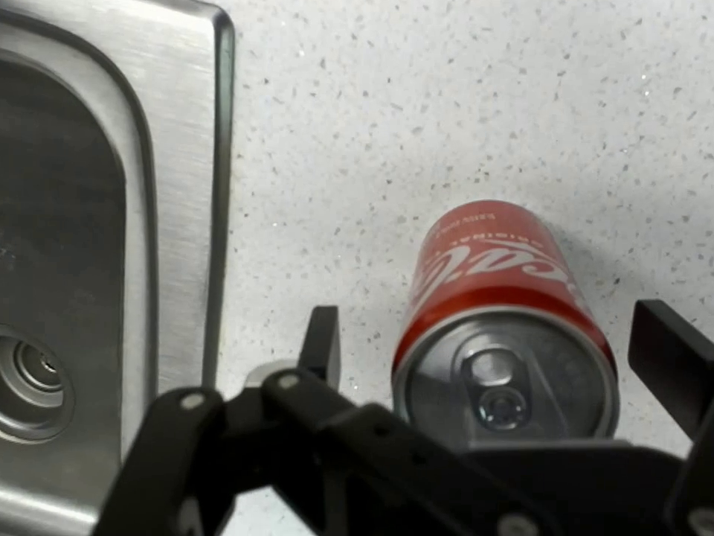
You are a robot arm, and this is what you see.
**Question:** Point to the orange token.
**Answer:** Not in frame

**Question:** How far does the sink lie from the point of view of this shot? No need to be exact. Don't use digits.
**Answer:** Twenty-four centimetres

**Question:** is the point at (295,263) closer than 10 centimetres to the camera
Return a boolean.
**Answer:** False

